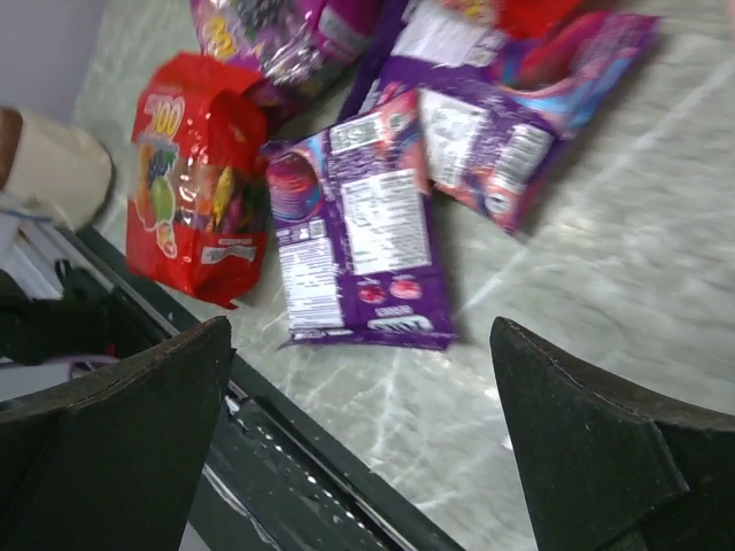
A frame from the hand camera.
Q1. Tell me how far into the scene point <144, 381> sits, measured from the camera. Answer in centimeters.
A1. Approx. 9.4 centimeters.

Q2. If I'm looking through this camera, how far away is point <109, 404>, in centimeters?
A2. Approx. 8.2 centimeters.

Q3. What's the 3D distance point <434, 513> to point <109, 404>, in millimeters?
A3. Approx. 253 millimeters.

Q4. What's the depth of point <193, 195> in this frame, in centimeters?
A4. Approx. 32.7 centimeters.

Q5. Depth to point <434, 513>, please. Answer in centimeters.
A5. Approx. 28.3 centimeters.

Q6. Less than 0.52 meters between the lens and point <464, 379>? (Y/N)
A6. Y.

